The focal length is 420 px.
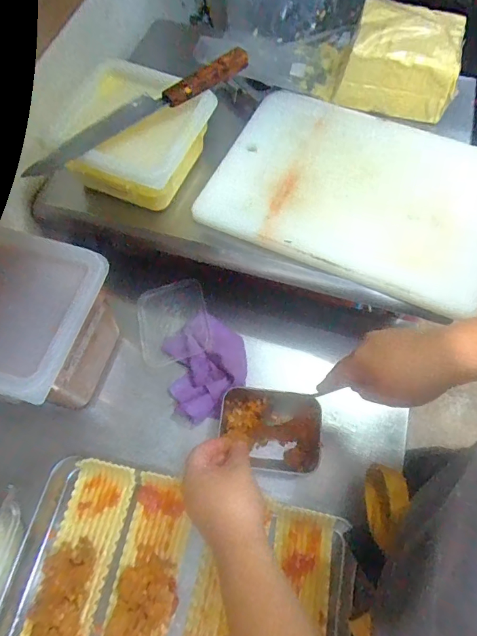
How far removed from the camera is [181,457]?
0.577m

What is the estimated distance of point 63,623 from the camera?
0.471 metres

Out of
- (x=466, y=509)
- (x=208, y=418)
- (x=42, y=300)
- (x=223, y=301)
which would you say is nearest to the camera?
(x=466, y=509)

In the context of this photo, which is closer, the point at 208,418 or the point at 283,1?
the point at 208,418

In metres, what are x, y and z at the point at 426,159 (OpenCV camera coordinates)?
(0.280, -0.236, 0.621)

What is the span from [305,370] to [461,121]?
0.480m

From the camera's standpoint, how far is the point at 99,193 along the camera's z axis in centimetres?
57.3

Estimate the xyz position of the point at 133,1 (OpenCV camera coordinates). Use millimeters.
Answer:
(-176, -532, 700)

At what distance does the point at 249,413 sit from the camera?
1.889 feet

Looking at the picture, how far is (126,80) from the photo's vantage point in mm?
575

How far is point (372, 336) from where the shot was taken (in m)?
0.438

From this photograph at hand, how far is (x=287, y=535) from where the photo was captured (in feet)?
1.740

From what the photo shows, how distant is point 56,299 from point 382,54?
0.569 metres

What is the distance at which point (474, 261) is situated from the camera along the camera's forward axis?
0.566 m

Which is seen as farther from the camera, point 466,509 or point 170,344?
point 170,344

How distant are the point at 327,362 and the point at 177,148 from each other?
1.212 ft

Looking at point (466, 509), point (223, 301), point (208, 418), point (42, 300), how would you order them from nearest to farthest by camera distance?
1. point (466, 509)
2. point (42, 300)
3. point (208, 418)
4. point (223, 301)

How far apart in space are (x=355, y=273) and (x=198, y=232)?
22.4cm

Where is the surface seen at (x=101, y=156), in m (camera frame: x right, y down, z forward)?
(-0.167, -0.197, 0.507)

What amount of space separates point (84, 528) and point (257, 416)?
262mm

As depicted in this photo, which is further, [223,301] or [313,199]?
[223,301]

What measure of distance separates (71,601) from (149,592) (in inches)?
3.60

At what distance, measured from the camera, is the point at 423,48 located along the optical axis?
1.962ft
